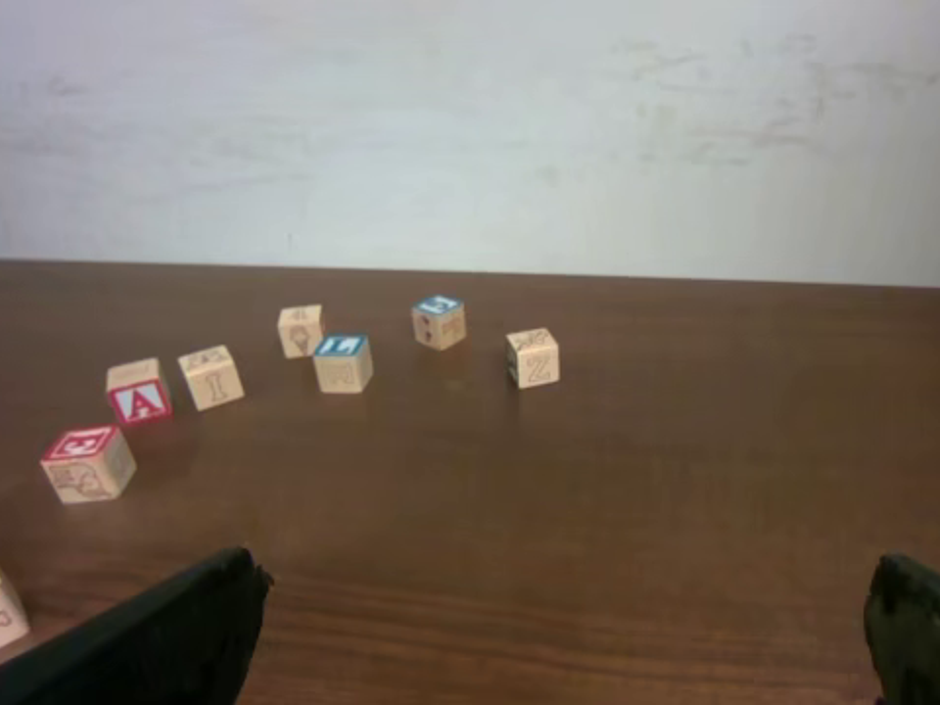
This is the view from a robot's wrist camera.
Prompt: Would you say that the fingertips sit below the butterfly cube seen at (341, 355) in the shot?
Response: yes

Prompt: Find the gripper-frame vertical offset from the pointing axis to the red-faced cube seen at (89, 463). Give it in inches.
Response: 5.0 in down

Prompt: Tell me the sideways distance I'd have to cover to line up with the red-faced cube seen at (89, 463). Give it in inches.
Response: 10.2 in left

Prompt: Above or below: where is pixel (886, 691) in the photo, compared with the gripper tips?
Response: below

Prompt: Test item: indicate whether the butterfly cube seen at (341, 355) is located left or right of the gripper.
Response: left

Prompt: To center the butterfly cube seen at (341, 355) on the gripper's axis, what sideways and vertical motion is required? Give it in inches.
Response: 6.0 in left, then 4.4 in down

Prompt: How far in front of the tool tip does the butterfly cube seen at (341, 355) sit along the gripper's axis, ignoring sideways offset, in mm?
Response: 321 mm

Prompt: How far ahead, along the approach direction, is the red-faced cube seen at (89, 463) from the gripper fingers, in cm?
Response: 21.3 cm

